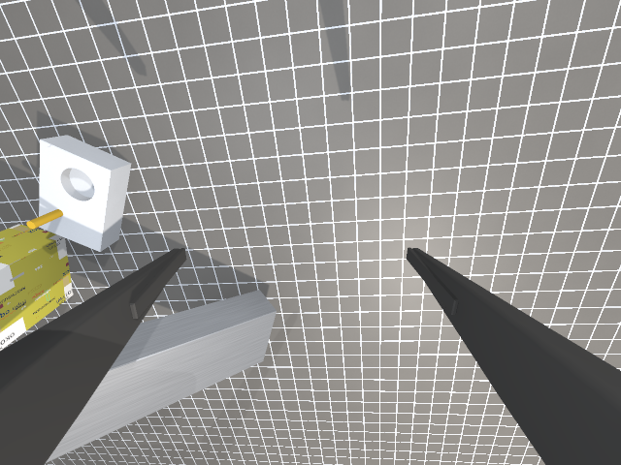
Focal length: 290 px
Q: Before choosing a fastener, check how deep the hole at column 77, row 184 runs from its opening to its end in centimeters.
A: 0.7
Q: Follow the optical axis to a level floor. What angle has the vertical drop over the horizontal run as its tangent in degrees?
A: 64
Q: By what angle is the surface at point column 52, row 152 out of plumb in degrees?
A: 89
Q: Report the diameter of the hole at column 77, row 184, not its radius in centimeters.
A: 2.1
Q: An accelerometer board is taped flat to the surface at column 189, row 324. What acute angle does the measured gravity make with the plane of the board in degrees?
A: 0
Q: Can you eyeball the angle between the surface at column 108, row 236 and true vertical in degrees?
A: 0
